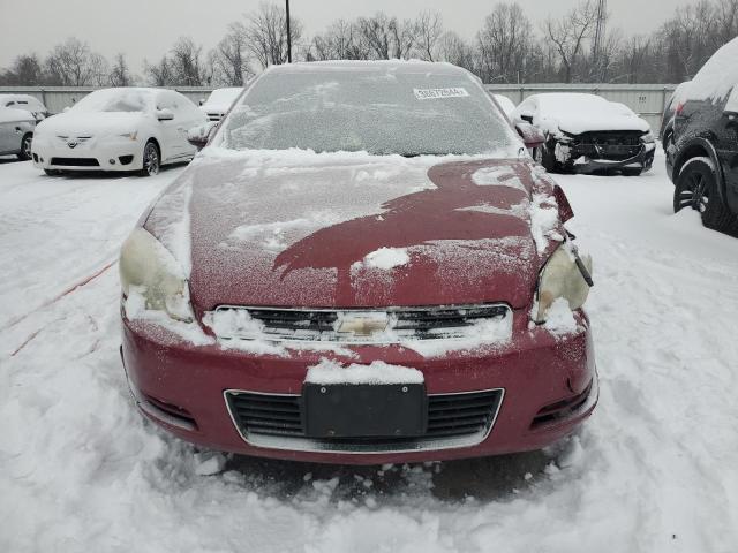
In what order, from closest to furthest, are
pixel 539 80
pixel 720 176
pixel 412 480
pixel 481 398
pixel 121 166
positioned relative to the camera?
pixel 481 398, pixel 412 480, pixel 720 176, pixel 121 166, pixel 539 80

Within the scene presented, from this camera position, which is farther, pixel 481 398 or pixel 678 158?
pixel 678 158

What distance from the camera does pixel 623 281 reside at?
3893mm

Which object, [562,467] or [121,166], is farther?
[121,166]

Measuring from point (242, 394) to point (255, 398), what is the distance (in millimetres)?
38

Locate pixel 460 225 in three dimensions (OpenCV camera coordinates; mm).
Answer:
(306, -171, 1946)

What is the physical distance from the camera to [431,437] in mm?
1725

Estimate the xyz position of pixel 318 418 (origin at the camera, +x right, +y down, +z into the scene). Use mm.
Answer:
(-142, 403, 1652)

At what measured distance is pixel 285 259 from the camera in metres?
1.78

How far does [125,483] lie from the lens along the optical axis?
76.1 inches

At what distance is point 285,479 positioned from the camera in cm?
202

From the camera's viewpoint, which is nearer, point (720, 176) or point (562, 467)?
point (562, 467)

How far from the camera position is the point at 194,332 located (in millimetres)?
1729

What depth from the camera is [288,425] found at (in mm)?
1718

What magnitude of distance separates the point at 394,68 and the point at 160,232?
195 cm

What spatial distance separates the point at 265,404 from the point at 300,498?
43 centimetres

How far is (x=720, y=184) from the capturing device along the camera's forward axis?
15.3 feet

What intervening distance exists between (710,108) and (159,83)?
60395 mm

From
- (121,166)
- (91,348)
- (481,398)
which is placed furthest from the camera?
(121,166)

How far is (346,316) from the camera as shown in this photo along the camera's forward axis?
1680 mm

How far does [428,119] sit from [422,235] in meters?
1.27

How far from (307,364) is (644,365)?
184cm

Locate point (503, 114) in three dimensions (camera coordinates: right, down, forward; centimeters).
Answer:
(71, -86, 310)
